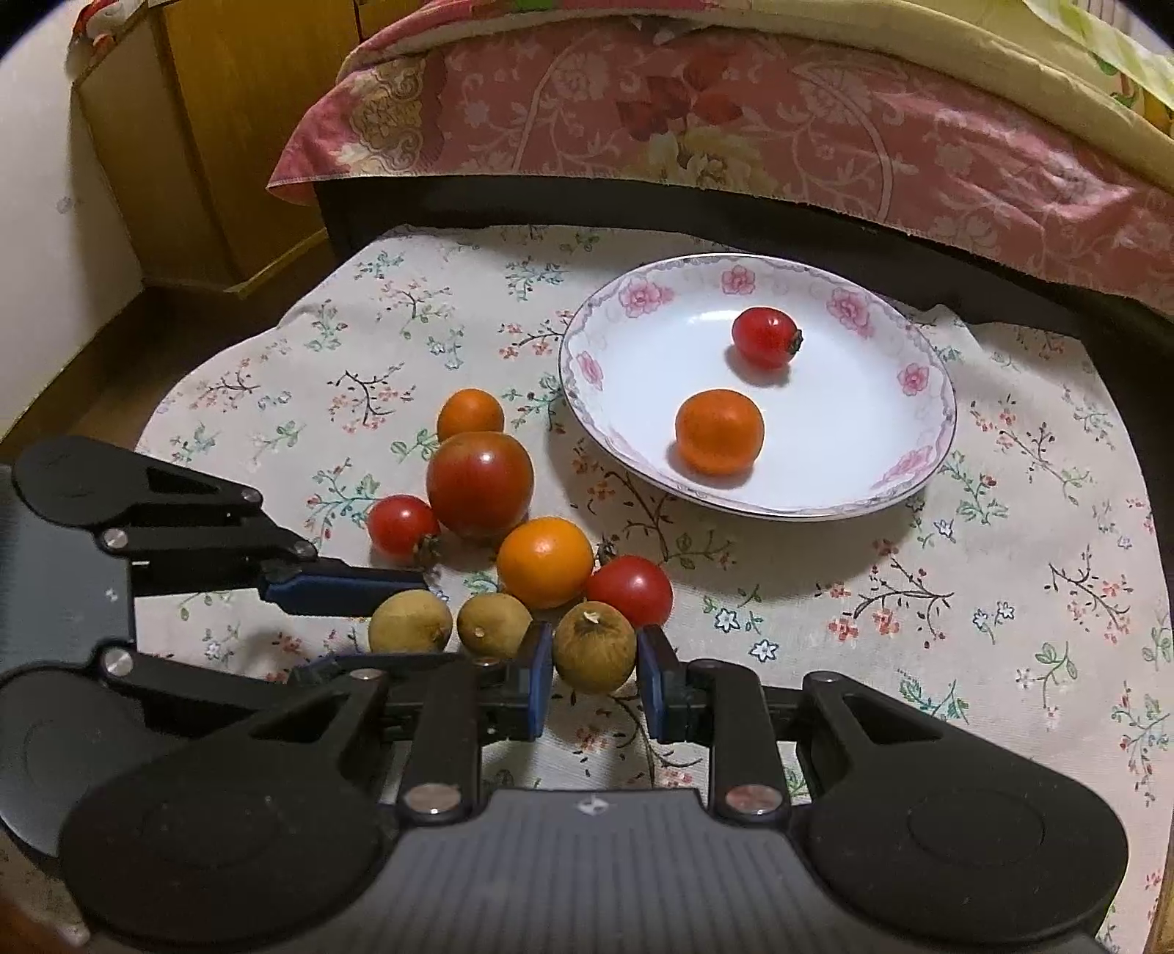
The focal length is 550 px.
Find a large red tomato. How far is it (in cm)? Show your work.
Position in the image: (478, 475)
Endpoints: (479, 431), (479, 540)
Size in the image = 540 − 431 = 109 px
Actual size ≈ 4.1 cm
Depth = focal length × actual size / size in the image = 550 × 4.1 / 109 = 20.7 cm
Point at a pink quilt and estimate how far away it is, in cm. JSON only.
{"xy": [874, 137], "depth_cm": 23.7}
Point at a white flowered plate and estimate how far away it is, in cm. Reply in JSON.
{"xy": [858, 415], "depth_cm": 23.7}
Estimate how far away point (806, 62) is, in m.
0.23
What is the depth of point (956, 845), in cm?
3.9
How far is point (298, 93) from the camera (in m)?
0.58
